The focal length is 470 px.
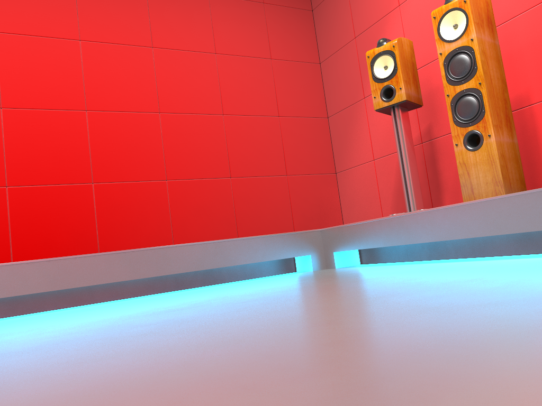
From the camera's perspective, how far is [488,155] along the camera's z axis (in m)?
2.16

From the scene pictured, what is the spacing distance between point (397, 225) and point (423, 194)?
0.98 metres

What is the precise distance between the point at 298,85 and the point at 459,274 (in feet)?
9.26

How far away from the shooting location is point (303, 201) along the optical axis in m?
3.88

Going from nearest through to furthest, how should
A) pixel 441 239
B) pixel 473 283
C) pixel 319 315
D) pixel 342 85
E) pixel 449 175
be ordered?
1. pixel 319 315
2. pixel 473 283
3. pixel 441 239
4. pixel 449 175
5. pixel 342 85

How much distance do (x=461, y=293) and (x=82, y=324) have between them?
112cm

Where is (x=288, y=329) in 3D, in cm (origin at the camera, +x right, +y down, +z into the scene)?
(3, 24, 88)

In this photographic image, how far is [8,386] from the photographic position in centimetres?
70

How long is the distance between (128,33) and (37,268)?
1951mm

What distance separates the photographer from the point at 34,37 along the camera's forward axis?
10.1 feet

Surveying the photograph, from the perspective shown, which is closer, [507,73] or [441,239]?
[441,239]

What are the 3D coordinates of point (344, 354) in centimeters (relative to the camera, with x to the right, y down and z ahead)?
(10, 20, 63)

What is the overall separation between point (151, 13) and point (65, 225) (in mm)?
1693

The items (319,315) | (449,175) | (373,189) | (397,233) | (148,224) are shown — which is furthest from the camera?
(373,189)

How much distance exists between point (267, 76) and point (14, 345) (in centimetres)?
313

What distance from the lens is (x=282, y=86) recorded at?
3950mm

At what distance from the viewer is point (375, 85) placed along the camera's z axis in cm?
275

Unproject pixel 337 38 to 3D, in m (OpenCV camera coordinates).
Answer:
(0.56, -1.38, 3.94)

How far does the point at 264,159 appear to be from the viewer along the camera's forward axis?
376cm

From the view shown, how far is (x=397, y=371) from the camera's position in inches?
20.4

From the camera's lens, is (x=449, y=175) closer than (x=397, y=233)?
No

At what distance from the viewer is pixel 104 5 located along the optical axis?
3.34 meters

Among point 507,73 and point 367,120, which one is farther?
point 367,120
